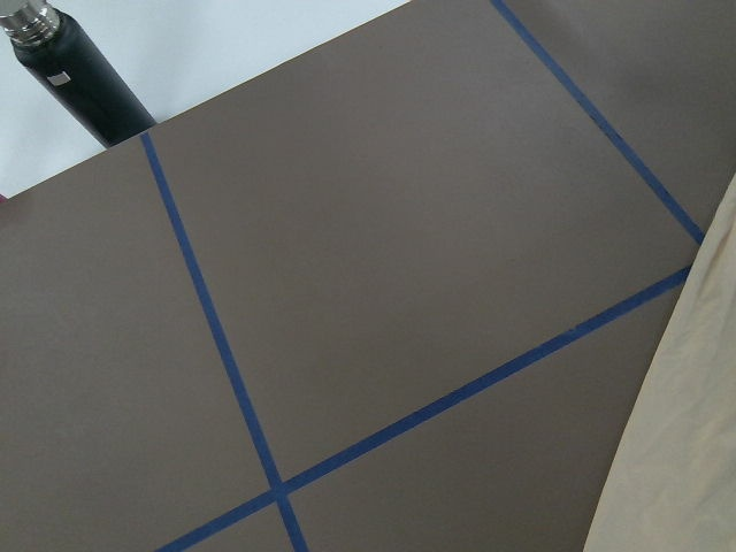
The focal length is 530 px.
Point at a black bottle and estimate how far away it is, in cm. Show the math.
Pixel: (54, 48)
Edge pixels: (48, 90), (94, 45)
Apparent size = √((94 - 48)² + (90 - 45)²) = 64 px
Physical size ≈ 6.8 cm
Depth = focal length × physical size / apparent size = 530 × 6.8 / 64 = 56.3 cm
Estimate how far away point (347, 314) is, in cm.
46.8
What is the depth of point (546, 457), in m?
0.404
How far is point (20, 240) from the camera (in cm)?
54.7
